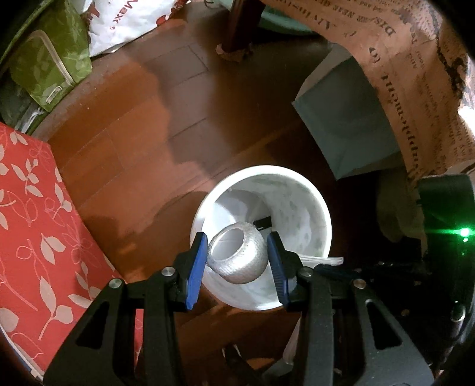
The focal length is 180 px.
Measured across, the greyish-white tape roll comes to 4.0cm.
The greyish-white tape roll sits 10.1cm from the camera.
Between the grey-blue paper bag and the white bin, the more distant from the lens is the grey-blue paper bag.
